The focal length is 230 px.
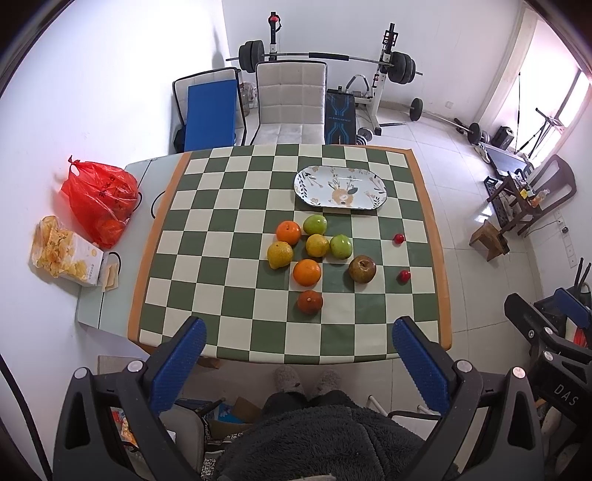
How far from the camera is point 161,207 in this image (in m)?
0.589

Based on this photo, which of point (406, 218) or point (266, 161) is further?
point (266, 161)

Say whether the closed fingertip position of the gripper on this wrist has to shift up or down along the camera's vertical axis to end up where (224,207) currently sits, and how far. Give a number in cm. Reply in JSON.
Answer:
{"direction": "up", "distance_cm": 15.6}

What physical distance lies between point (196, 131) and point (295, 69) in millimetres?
655

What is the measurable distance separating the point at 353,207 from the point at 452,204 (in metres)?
1.511

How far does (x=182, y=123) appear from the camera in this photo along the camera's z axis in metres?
1.133

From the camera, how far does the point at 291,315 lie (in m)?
0.468

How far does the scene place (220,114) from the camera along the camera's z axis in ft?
3.342

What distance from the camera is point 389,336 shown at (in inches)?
17.54

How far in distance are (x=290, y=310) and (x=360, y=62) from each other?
240.0cm

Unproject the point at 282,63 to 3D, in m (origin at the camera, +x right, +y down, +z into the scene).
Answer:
(-0.086, -1.039, 0.929)

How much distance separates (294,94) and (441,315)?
1299mm

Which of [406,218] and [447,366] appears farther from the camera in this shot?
[406,218]

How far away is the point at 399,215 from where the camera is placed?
57.9 centimetres

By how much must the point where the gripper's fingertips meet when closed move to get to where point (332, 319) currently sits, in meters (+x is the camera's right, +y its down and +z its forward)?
(0.074, 0.109, 0.334)

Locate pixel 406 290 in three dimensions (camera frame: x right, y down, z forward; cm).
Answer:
(25.8, 9.2, 48.9)

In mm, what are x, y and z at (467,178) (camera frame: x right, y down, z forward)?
(1670, -728, 1684)

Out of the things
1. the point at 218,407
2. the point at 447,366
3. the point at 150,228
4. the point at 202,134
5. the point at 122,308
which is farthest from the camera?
the point at 202,134

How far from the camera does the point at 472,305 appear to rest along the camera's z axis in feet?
3.815

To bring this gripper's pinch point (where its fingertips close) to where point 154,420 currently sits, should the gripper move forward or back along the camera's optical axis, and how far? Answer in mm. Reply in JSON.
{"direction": "back", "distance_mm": 91}

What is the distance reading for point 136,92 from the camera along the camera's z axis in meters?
0.656

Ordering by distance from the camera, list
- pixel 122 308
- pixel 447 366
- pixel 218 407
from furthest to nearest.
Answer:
pixel 218 407 > pixel 122 308 > pixel 447 366

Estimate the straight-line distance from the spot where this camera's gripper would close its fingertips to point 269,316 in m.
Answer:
0.357

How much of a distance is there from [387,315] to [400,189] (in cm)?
38.0

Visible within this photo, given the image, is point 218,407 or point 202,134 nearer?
point 218,407

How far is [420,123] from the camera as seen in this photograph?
2.049 metres

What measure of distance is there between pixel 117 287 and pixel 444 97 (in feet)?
10.625
